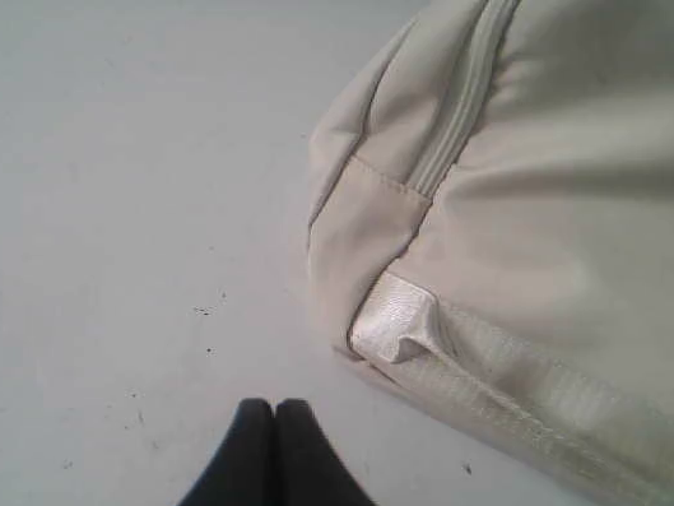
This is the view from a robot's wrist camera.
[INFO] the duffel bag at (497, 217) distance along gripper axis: 15 cm
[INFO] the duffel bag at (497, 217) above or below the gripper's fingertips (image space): above
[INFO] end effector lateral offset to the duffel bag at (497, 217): 9 cm to the right
